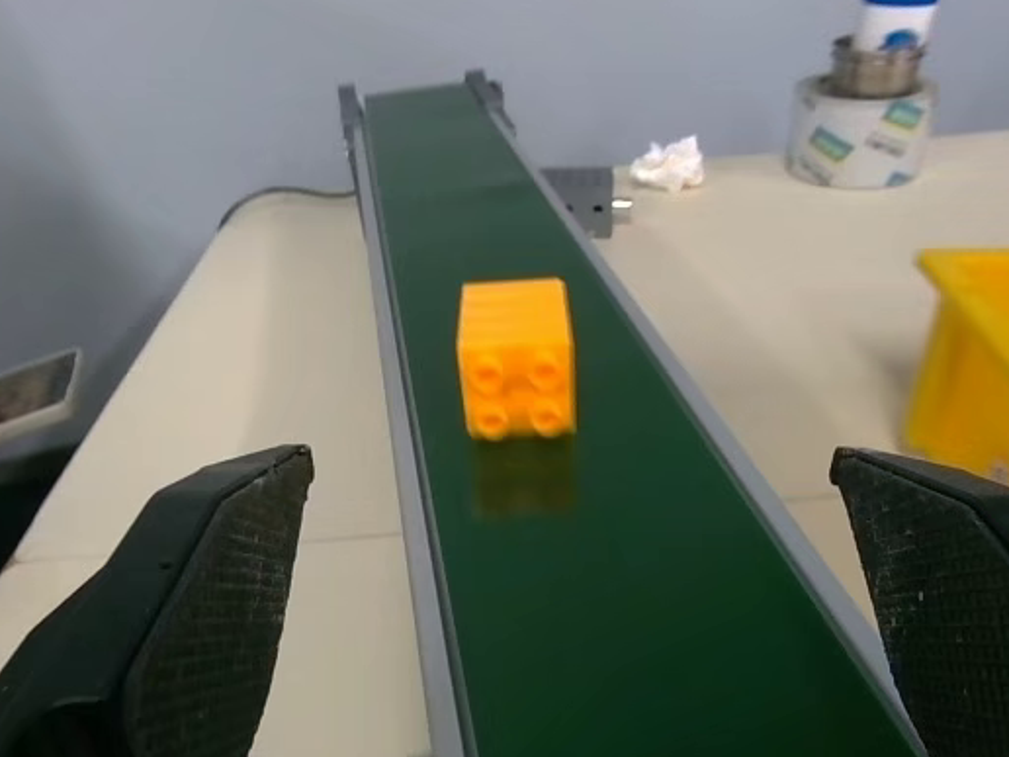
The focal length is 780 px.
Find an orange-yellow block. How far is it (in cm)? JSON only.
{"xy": [517, 380], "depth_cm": 20.4}
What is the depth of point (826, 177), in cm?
55.6
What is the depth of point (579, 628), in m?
0.161
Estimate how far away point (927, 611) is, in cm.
8.2
